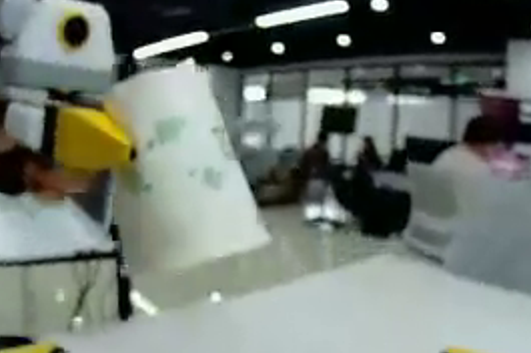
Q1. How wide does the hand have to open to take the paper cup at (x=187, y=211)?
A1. Around 51 millimeters

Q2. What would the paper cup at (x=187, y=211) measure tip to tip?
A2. Around 85 millimeters

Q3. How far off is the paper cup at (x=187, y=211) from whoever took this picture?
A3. Around 167 millimeters

